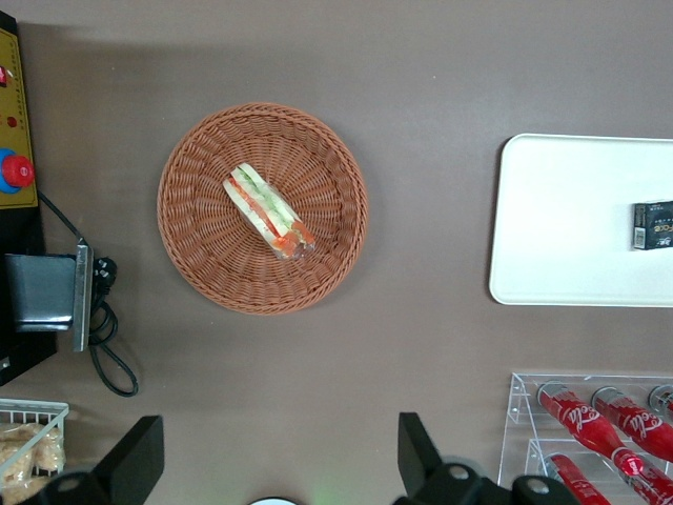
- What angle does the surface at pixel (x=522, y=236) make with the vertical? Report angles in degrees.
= 89
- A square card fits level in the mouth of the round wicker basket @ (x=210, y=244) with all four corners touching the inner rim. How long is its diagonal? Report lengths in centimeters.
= 27.2
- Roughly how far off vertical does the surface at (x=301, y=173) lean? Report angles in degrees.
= 89
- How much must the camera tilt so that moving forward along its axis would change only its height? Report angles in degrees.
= 10
